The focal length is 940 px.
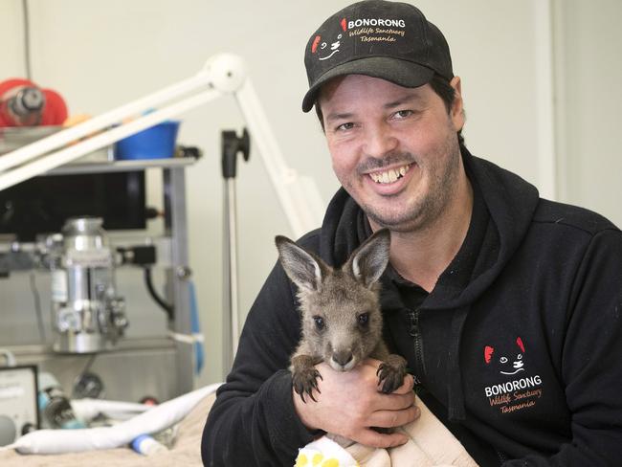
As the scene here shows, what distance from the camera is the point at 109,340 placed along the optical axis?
317 centimetres

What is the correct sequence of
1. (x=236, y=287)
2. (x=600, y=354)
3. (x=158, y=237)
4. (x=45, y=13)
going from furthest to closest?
(x=45, y=13) > (x=158, y=237) > (x=236, y=287) > (x=600, y=354)

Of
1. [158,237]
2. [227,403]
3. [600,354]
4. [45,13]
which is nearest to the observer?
[600,354]

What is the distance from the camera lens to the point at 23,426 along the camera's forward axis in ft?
9.00

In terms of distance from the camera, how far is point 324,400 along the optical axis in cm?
155

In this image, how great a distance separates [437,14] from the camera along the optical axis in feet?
14.2

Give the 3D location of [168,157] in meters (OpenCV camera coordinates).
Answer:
(-0.50, -0.27, 3.28)

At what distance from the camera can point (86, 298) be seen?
3.08m

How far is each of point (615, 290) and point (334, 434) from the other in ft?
1.70

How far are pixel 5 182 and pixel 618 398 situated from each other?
149 centimetres

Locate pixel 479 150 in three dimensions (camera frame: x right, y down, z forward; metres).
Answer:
(0.79, -0.39, 4.39)

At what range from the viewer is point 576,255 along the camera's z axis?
1.53 meters

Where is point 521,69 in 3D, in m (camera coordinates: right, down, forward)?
(0.98, -0.77, 4.36)

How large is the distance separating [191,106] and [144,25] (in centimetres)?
167

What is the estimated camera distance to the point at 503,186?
5.55ft

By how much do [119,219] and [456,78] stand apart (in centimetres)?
202

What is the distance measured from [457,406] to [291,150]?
9.08ft

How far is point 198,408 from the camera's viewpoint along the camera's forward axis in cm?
260

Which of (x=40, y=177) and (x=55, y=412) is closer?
(x=55, y=412)

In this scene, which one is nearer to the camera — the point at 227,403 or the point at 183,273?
the point at 227,403

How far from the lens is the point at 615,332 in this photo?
4.86ft

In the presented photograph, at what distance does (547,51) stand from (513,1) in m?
0.29
